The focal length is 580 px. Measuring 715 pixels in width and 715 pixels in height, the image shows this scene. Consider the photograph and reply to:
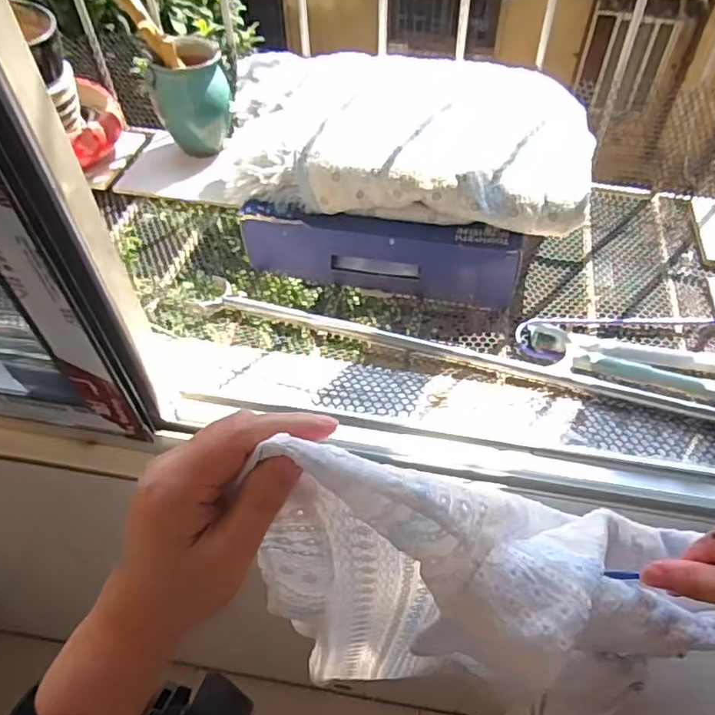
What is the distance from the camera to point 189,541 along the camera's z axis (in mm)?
236

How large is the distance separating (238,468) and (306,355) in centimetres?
47.2

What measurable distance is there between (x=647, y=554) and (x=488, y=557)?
0.474ft

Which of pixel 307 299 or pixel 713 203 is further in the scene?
pixel 713 203

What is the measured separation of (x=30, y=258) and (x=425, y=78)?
0.55 m

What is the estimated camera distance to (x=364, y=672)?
494 millimetres

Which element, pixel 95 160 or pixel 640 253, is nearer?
pixel 640 253

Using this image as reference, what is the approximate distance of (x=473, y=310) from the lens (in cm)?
76.6

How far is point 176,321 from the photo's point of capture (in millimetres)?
725

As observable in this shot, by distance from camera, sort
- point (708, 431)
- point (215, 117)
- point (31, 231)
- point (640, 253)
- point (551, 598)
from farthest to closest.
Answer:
point (215, 117) → point (640, 253) → point (708, 431) → point (31, 231) → point (551, 598)

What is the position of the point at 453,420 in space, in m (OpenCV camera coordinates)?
(0.106, 0.071, 0.624)

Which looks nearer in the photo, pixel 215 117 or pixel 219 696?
pixel 219 696

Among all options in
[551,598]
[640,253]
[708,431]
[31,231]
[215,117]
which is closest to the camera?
[551,598]

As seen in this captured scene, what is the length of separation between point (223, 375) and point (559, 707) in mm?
490

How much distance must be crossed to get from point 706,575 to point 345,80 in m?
0.71

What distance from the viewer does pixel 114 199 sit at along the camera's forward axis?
3.088ft

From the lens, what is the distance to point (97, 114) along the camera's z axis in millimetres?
986

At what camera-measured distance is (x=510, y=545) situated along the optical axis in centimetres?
28.1

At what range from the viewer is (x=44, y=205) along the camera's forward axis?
0.40m

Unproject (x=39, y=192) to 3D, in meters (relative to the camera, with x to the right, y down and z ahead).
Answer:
(-0.196, -0.099, 0.393)

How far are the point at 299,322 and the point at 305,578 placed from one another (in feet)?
1.55

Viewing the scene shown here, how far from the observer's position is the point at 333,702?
1.13m

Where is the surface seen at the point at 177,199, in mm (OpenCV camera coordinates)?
(-270, -234, 947)
